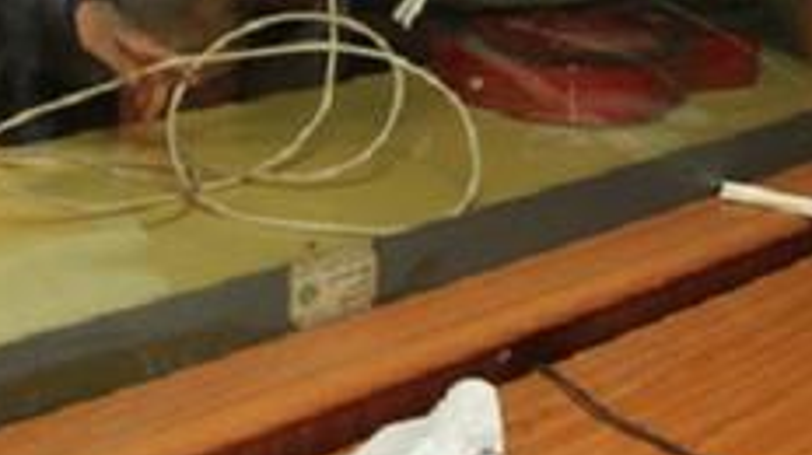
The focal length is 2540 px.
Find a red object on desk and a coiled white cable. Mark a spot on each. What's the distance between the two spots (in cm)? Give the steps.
Red object on desk: at (589, 61), depth ≈ 324.0 cm
Coiled white cable: at (229, 50), depth ≈ 310.3 cm
Offset in the image plane ≈ 44.9 cm
Depth offset = 324.0 - 310.3 = 13.7 cm
Total distance = √(offset in the image plane² + depth offset²) = √(44.9² + 13.7²) = 46.9 cm
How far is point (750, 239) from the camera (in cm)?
302.5
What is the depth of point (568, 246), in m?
2.954
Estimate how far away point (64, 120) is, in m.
2.976
